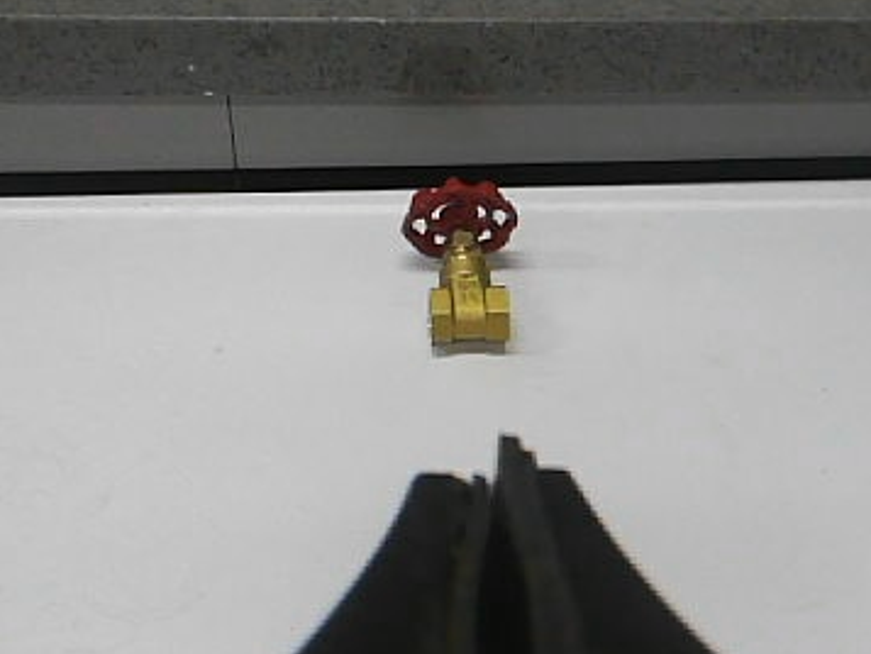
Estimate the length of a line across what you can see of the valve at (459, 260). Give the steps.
True size ≈ 7.1 cm
Endpoints: (459, 181), (459, 340)
Size in the image = 340 − 181 = 159 px
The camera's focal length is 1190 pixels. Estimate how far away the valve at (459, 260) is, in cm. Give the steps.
Distance from the camera = focal length × true size / size in the image = 1190 × 7.1 / 159 = 53.1 cm
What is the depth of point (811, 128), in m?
0.612
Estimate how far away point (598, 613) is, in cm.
9.0
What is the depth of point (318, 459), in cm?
46.1
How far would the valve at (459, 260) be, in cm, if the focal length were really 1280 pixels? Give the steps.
Distance from the camera = focal length × true size / size in the image = 1280 × 7.1 / 159 = 57.2 cm
